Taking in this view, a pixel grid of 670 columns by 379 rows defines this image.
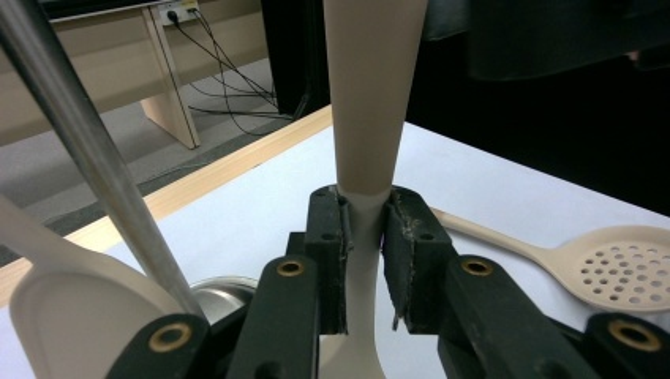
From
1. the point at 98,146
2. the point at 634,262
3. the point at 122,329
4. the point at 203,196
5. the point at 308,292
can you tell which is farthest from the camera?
the point at 203,196

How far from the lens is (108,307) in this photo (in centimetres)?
16.3

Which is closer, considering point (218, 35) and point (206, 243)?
point (206, 243)

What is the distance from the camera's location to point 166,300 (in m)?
0.157

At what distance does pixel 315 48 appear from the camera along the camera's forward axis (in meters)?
1.369

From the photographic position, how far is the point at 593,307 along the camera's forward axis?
301 mm

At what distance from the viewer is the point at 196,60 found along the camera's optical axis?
1.539m

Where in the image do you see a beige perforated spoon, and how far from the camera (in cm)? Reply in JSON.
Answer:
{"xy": [624, 267], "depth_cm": 30.4}

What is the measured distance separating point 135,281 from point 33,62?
9.4 centimetres

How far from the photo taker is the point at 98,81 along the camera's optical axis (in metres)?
1.334

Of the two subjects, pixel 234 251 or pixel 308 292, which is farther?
pixel 234 251

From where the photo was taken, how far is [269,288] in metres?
0.064

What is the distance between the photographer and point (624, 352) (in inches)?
2.01

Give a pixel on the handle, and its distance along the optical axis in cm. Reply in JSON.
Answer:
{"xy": [372, 101], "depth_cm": 7.1}

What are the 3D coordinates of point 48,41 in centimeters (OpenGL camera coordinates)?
(-10.4, 5.4, -12.4)

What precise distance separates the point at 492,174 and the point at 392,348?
28.1cm

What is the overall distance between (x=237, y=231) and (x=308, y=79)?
119.3 cm

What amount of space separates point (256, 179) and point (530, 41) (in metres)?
0.423

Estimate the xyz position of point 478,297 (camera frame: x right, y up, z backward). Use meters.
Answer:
(0.026, -0.019, -0.061)
